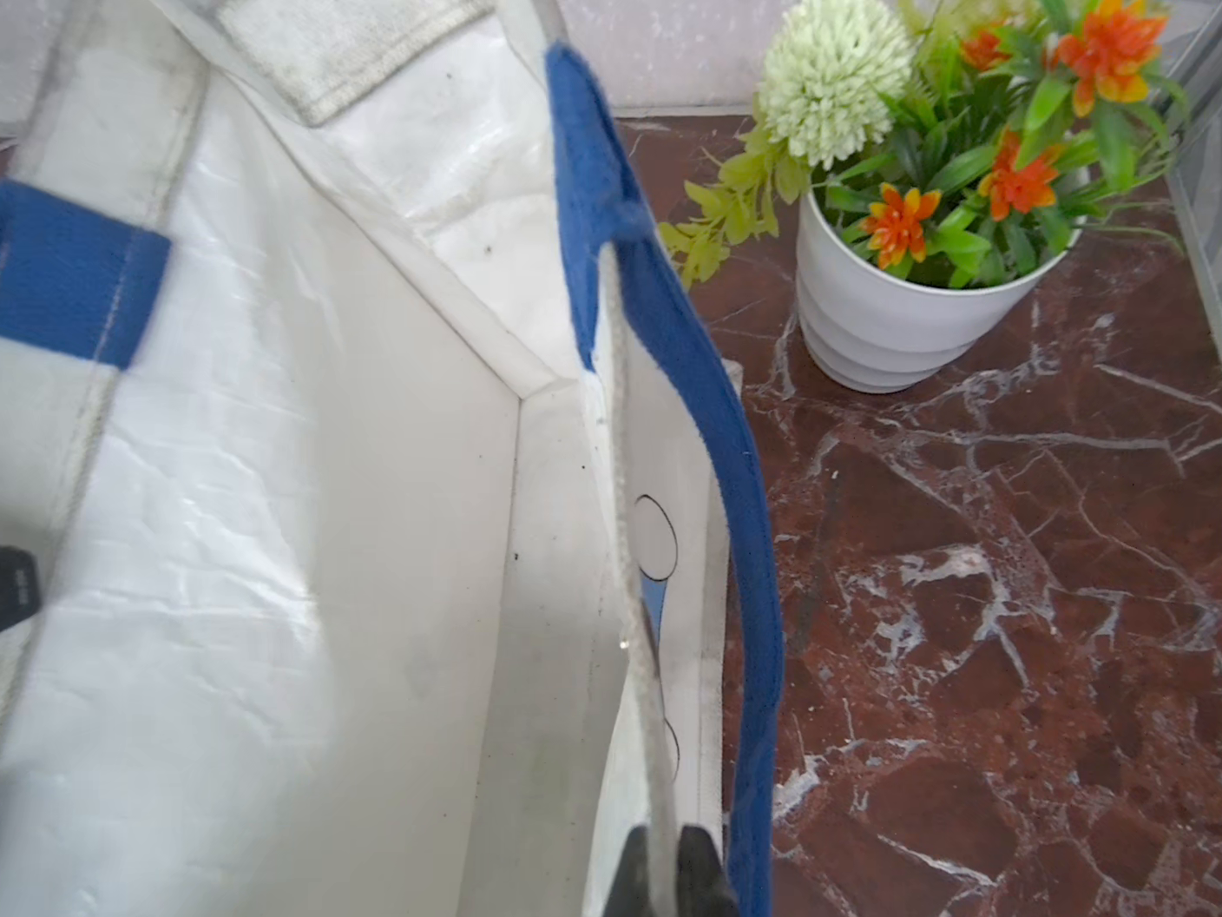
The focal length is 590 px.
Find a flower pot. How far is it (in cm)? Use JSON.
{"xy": [888, 331], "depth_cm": 29.1}
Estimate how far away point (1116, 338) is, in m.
0.378
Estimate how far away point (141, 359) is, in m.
0.162
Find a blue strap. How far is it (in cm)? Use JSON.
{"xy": [43, 273], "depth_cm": 14.9}
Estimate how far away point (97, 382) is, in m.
0.156
